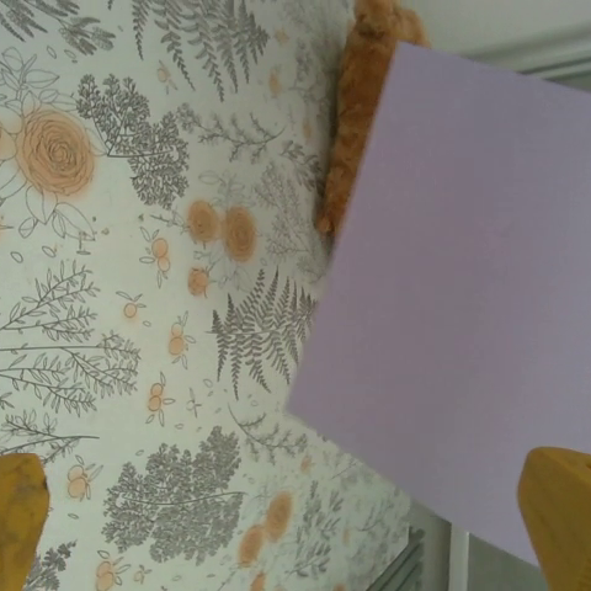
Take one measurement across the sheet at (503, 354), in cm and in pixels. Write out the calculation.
Actual size ~ 19.7 cm
Opposite edges: (453, 523), (582, 92)
Size in the image = sqrt((582 - 453)**2 + (523 - 92)**2) = 450 px
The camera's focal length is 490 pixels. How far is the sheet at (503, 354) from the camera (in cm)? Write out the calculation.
Depth = focal length * actual size / size in the image = 490 * 19.7 / 450 = 21.5 cm
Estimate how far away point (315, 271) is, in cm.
45.1
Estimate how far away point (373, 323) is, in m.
0.238
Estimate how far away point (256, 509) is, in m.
0.378
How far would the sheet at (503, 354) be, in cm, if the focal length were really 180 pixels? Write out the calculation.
Depth = focal length * actual size / size in the image = 180 * 19.7 / 450 = 7.9 cm
